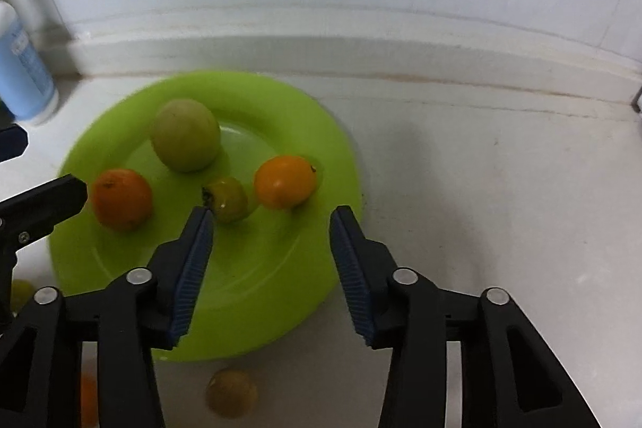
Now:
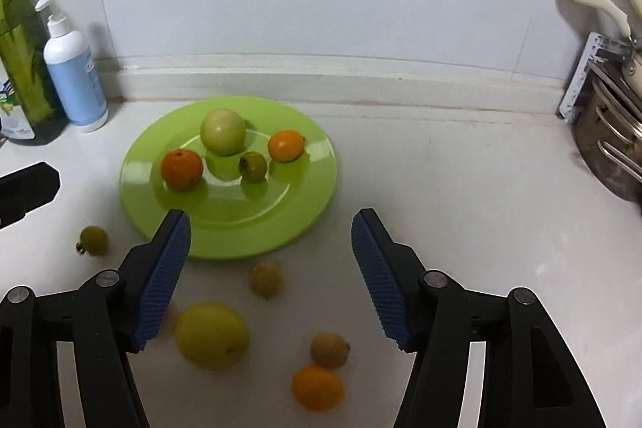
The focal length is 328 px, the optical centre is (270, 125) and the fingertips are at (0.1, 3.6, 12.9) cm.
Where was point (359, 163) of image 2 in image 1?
[397, 168]
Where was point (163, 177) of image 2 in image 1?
[98, 210]
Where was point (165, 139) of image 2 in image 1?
[116, 139]
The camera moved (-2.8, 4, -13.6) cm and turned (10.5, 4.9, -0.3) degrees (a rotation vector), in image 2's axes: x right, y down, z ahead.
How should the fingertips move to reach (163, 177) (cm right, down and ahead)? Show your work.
Same point in image 1: (98, 210)
Lens distortion: too large to triangulate
Depth ≈ 30.6 cm
Right of the camera ≈ -10.5 cm
Down from the camera ≈ 5.0 cm
Offset = (right, down, depth) - fingertips = (-10.5, 5.0, 30.6) - (0.1, 3.6, 12.9) = (-10.6, 1.4, 17.7) cm
Between the fingers? no
